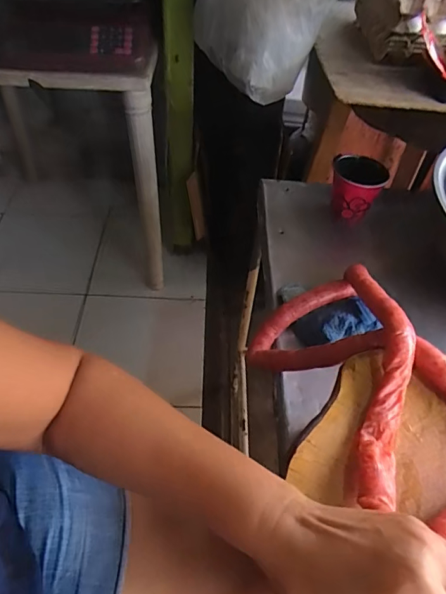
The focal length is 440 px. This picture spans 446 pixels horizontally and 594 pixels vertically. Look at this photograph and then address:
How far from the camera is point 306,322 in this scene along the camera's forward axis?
1.940ft

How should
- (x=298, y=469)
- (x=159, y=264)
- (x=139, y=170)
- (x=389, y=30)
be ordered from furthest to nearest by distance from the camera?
(x=159, y=264), (x=139, y=170), (x=389, y=30), (x=298, y=469)

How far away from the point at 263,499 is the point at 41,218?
5.491 feet

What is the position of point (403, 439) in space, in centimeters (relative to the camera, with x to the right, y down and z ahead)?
(16.5, 13.0, 40.4)

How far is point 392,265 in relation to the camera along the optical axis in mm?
703

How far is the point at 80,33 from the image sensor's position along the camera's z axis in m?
0.95

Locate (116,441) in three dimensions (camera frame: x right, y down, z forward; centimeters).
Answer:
(-8.2, 11.2, 34.0)

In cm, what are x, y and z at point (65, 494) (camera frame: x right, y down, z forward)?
(-15.8, 19.8, 44.2)

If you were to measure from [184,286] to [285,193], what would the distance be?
2.492 ft

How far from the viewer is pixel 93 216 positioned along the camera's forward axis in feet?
5.63

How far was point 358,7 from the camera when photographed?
0.97 metres

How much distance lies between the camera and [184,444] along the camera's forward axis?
32.4 cm

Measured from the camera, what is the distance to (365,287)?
51.5cm

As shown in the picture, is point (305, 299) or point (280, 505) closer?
point (280, 505)

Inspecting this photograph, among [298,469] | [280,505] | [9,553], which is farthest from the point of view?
[298,469]

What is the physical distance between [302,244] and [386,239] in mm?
136

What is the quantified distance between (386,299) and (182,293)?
103.3 centimetres

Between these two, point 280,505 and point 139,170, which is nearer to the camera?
point 280,505

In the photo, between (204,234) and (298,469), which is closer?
(298,469)

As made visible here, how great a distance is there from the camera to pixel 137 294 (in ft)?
4.80

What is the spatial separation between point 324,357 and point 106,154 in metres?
1.34

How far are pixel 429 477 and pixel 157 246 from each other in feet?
3.59

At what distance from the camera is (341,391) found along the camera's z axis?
428 mm
